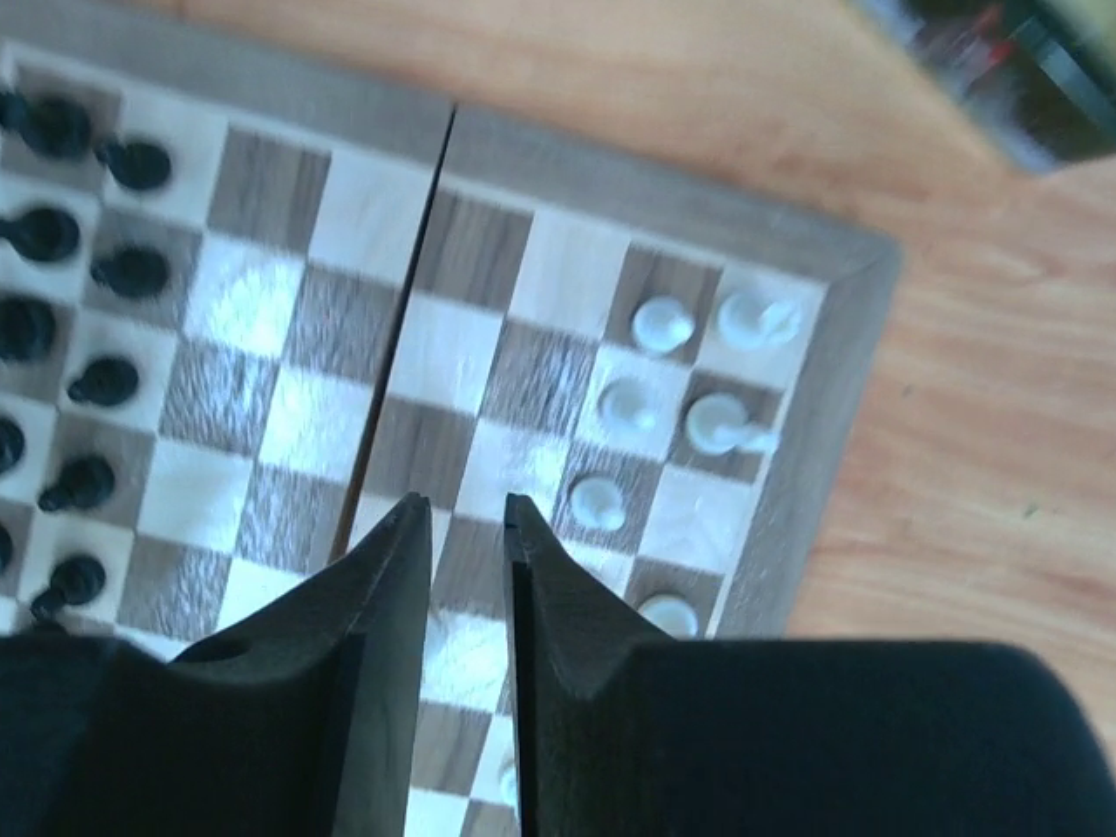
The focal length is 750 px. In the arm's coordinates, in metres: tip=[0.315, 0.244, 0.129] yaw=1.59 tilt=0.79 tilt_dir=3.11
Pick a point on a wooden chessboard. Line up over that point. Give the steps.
Wooden chessboard: pixel (419, 248)
Spot straight below the gripper: (465, 458)
Offset right in the picture ~ -0.014 m
Offset up in the picture ~ 0.061 m
Picture right, in the arm's axes = (cos(yaw), sin(yaw)) = (cos(1.59), sin(1.59)) = (-0.019, 1.000)
Picture up, in the arm's axes = (-sin(yaw), cos(yaw)) = (-1.000, -0.019)
Move = offset right * picture right + offset up * picture up = -0.014 * (-0.019, 1.000) + 0.061 * (-1.000, -0.019) = (-0.061, -0.015) m
New position = tip + move = (0.315, 0.244) + (-0.061, -0.015) = (0.254, 0.229) m
Distance to move = sqrt((-0.061)**2 + (-0.015)**2) = 0.063 m
Lined up already (within 0.02 m)? 0.063 >= 0.02, so no
